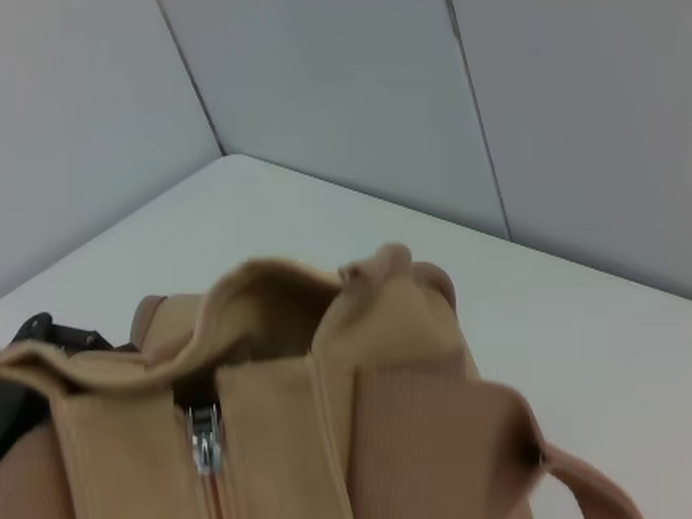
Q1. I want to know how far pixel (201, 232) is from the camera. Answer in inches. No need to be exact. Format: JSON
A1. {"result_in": 36}

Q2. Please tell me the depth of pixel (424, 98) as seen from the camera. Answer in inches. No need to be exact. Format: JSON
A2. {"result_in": 29}

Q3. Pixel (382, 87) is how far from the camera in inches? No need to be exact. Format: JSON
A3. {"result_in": 30}

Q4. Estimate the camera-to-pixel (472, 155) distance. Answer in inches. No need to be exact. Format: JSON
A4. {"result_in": 29}

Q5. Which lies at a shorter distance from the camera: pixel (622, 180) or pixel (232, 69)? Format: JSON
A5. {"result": "pixel (622, 180)"}

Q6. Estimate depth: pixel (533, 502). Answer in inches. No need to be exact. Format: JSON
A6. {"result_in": 22}

